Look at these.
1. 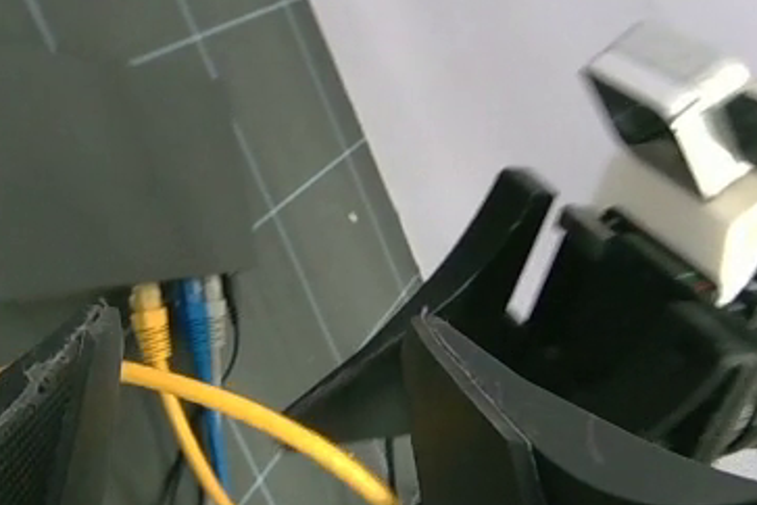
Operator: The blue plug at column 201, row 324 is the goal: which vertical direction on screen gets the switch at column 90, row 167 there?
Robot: down
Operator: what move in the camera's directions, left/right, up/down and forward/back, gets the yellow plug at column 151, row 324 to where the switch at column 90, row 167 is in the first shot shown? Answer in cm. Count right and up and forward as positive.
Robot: (-2.2, 6.7, -2.1)
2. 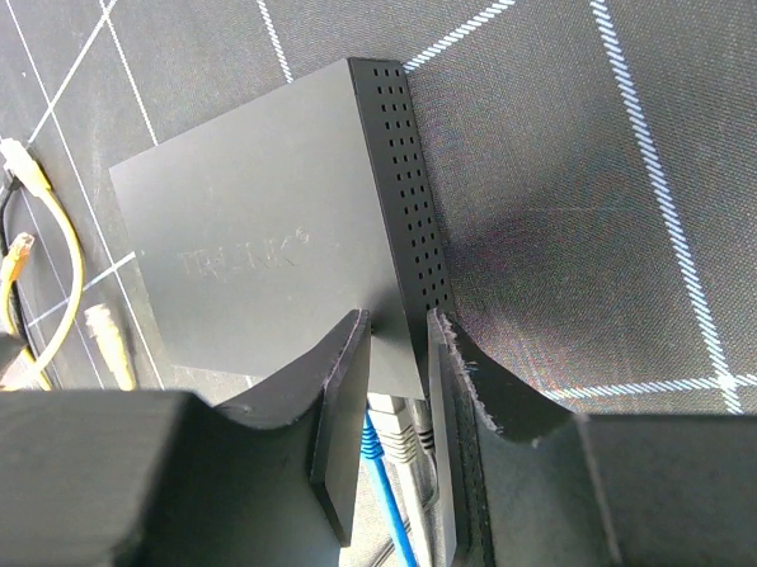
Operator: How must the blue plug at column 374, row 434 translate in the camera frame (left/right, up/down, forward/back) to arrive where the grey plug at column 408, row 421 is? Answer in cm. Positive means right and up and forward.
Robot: (1.2, 0.7, -0.7)
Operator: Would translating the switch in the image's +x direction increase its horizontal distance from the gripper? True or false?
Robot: False
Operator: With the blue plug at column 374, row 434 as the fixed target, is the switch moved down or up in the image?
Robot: down
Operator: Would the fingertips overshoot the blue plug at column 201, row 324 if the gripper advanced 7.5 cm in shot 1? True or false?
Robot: False
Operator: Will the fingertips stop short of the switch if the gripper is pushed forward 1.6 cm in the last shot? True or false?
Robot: True
